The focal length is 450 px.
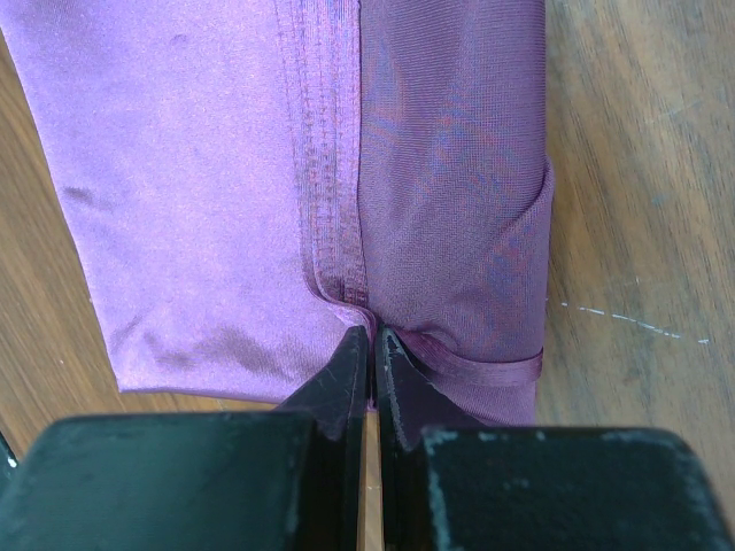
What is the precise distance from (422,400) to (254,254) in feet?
0.296

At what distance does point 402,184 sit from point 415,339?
4.5cm

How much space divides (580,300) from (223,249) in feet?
0.384

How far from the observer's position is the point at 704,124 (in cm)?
10.8

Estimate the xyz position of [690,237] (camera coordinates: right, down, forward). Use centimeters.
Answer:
(8.2, -1.2, 11.7)

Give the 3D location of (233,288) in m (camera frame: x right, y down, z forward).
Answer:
(-0.051, 0.002, 0.160)

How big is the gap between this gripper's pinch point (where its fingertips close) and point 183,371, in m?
0.078

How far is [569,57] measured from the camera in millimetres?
113

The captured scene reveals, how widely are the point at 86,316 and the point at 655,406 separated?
23.1 centimetres

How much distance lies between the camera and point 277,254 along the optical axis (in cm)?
15.1

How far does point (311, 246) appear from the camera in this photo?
5.64 inches

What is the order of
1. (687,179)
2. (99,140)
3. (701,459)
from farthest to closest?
(99,140) > (701,459) > (687,179)

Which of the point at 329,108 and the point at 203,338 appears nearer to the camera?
the point at 329,108

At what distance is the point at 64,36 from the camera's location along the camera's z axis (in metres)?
0.149

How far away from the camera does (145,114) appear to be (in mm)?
152

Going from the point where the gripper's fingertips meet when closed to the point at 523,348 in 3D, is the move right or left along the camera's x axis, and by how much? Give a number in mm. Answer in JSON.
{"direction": "right", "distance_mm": 41}

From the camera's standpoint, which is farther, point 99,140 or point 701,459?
point 99,140

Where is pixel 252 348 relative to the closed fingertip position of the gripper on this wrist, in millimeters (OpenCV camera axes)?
(-43, 6, 12)

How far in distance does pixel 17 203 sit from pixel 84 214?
0.057 metres

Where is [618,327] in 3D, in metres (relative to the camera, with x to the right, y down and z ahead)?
(0.070, 0.013, 0.130)

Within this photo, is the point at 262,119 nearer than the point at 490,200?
No

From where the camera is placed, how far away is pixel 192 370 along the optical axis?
0.561 feet

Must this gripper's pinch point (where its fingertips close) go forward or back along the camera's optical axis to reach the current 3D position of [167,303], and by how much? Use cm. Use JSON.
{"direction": "forward", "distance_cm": 2.1}

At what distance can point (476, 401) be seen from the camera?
0.429ft

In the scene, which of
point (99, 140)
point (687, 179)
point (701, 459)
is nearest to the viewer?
point (687, 179)

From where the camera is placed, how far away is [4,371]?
24.5 cm

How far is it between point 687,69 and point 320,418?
11.4 cm
